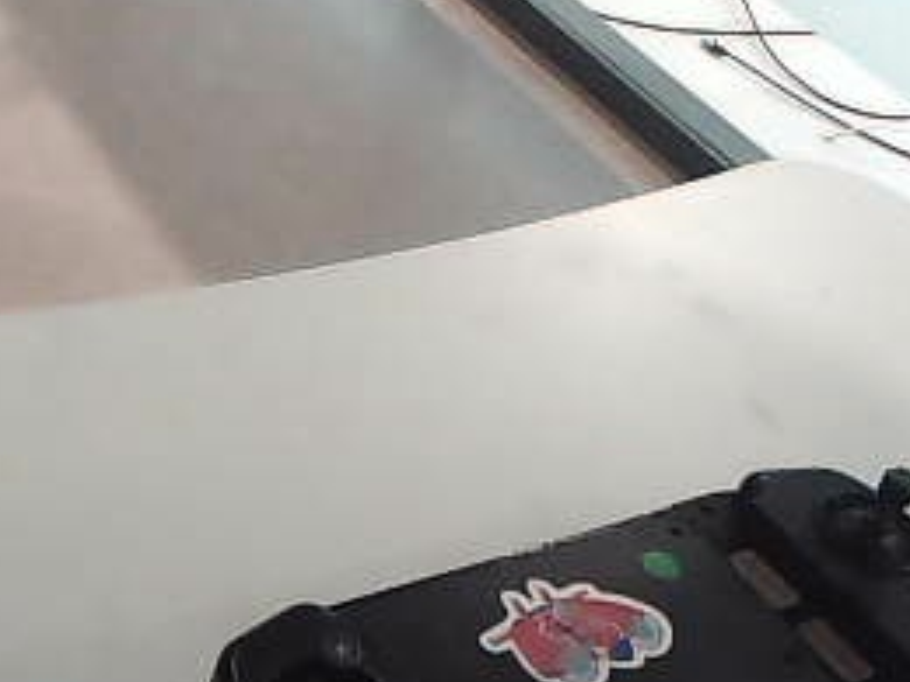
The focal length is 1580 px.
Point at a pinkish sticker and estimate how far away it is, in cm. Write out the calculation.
Pixel: (582, 631)
Endpoints: (505, 611), (644, 660)
Span in the image = sqrt((644 - 505)^2 + (660 - 611)^2) = 147 px
Physical span ≈ 3.5 cm
Distance = focal length * physical span / span in the image = 1580 * 3.5 / 147 = 37.6 cm
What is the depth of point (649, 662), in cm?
38.7
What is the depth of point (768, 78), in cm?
218.9
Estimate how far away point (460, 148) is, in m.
1.959
